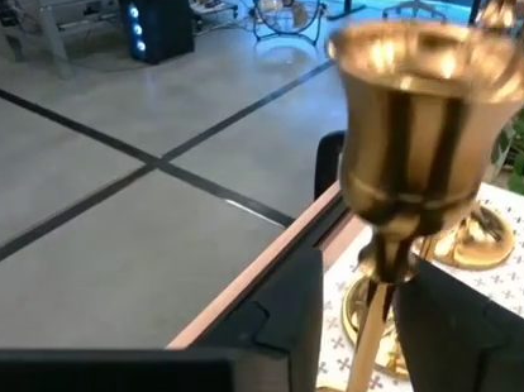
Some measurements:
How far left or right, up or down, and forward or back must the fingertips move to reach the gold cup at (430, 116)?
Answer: right by 0.6 cm, up by 4.6 cm and back by 3.5 cm
